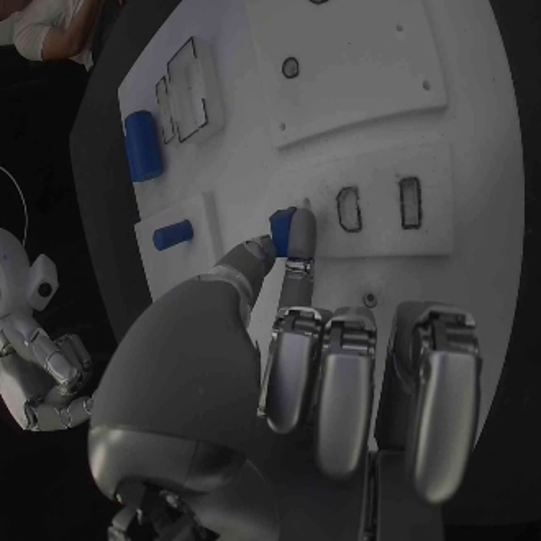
### what is distance of the white task board at (377,176) to the camera
Report lengths in inches.
About 4.3 inches

### Camera-to-thick blue cylinder at (141,146) range? Report lengths in inches.
About 7.7 inches

### How long is the thick blue cylinder at (141,146), as best you can tell? Report lengths in inches.
About 2.4 inches

